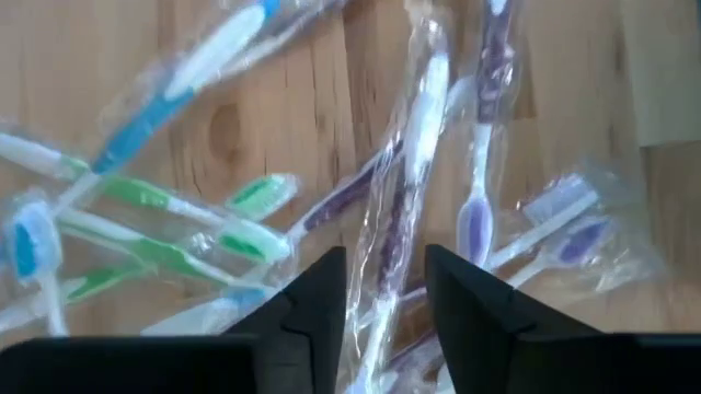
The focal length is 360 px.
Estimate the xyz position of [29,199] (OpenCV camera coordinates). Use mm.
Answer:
(-160, 1, 172)

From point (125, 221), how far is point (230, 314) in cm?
6.9

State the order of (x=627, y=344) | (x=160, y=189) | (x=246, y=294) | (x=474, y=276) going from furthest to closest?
(x=160, y=189) > (x=246, y=294) > (x=474, y=276) > (x=627, y=344)

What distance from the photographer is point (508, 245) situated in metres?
0.16

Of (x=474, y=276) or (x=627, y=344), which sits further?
(x=474, y=276)

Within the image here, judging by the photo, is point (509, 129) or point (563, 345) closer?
point (563, 345)

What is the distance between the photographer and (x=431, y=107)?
0.17 metres

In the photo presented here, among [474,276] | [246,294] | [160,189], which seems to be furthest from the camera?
[160,189]

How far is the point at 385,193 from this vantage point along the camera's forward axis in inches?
6.56

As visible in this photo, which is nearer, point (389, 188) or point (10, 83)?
point (389, 188)

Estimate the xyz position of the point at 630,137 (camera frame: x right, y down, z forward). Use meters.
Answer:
(0.125, -0.028, 0.162)

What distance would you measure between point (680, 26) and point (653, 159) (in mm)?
62

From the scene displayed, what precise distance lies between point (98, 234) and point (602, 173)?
23.7 centimetres

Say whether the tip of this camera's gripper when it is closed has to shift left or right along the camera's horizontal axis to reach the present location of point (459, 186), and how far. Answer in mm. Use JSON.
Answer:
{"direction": "right", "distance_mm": 37}

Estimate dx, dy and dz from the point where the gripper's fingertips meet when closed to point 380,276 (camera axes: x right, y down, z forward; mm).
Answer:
(0, 18, 56)

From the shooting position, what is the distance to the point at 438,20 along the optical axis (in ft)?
0.56

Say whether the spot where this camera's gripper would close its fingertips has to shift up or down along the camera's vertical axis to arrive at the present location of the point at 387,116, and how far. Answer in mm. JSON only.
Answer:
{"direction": "up", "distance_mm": 57}

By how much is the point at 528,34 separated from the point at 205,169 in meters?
0.17

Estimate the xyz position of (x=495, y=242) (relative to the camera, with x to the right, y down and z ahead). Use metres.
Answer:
(0.063, 0.021, 0.162)

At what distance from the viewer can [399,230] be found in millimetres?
166

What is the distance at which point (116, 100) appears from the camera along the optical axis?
183 millimetres

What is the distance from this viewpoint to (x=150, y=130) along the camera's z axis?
16.7 cm

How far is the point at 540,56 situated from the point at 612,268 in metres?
0.10

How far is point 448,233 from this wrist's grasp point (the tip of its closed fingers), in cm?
6.4

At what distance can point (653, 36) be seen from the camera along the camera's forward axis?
16.3cm

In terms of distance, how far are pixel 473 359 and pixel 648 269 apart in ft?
0.45

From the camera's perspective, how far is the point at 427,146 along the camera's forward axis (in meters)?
0.17
